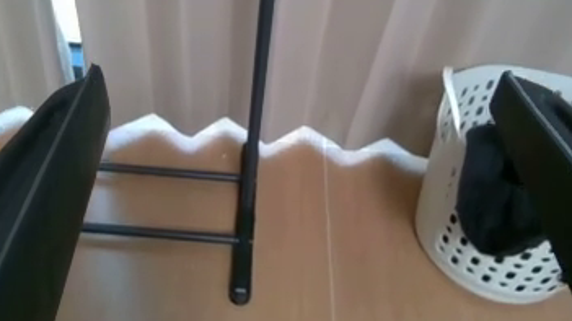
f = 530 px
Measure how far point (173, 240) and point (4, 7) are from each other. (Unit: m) Around 0.58 meters
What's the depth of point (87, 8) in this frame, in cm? Around 97 centimeters
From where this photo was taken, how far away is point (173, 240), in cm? Around 107 centimeters
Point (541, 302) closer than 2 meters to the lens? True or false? True
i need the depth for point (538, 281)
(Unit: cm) Around 98 centimeters
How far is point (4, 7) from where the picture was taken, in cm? Around 102 centimeters
